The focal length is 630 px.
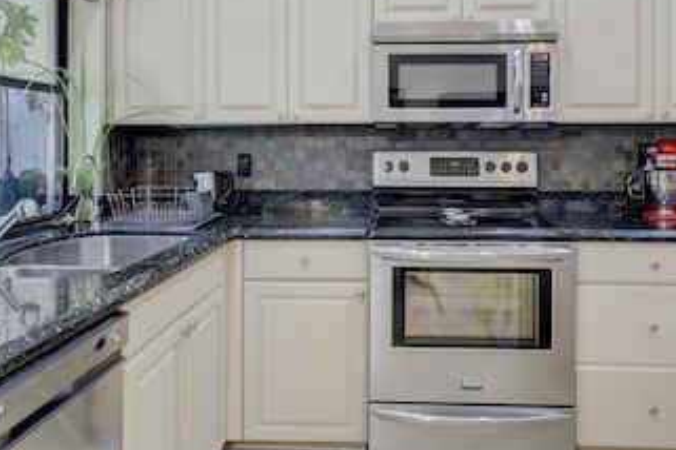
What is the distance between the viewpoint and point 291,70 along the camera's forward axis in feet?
8.75

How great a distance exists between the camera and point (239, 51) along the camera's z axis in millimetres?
2681

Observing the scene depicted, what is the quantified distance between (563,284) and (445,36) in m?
1.09

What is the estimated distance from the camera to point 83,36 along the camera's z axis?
8.63ft

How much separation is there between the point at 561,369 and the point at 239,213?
1.55 m

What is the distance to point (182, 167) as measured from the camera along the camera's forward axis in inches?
120

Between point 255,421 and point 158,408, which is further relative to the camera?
point 255,421

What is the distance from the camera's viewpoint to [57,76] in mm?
2572

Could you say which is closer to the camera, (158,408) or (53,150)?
(158,408)

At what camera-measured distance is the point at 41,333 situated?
1136mm

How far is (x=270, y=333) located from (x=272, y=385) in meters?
0.21

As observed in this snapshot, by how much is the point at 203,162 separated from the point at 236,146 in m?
0.18

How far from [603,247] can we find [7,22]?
234 centimetres

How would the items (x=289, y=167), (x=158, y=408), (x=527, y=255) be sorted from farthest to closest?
(x=289, y=167)
(x=527, y=255)
(x=158, y=408)

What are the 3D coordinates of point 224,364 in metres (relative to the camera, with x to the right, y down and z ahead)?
(-0.43, 0.52, 2.48)

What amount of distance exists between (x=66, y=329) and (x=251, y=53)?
5.73ft

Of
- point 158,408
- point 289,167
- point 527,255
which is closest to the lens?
point 158,408

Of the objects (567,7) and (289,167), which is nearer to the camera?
(567,7)

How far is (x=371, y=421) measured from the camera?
2.47m

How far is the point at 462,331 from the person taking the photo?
7.90 ft

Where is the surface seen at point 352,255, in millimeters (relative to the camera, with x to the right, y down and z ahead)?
(60, 109, 2462)

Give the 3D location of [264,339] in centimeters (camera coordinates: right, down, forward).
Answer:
(-28, 43, 252)

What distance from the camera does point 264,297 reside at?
2.50 m
